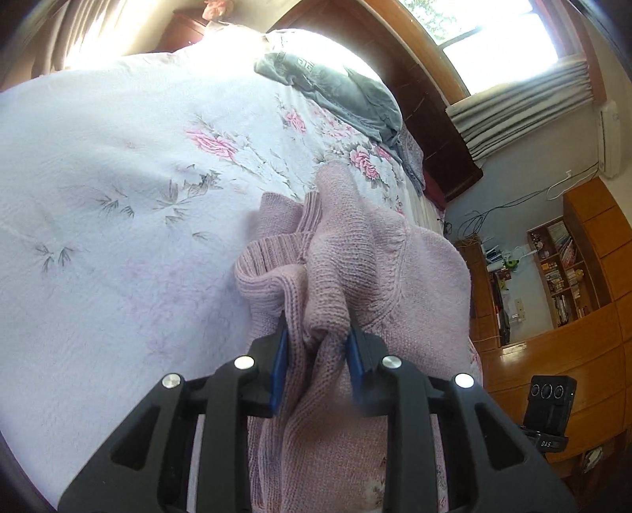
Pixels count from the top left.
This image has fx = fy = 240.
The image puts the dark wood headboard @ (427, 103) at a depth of 121.9 centimeters.
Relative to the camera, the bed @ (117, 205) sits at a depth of 14.3 centimeters.
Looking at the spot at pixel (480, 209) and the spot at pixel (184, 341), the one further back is the spot at pixel (480, 209).
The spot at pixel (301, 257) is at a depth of 15.6 centimeters.
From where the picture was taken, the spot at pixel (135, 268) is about 13.6 centimeters away.
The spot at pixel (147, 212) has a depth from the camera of 16.0 centimeters.
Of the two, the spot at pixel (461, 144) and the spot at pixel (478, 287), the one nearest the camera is the spot at pixel (461, 144).
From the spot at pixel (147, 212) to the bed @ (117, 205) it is 2.9 centimeters.
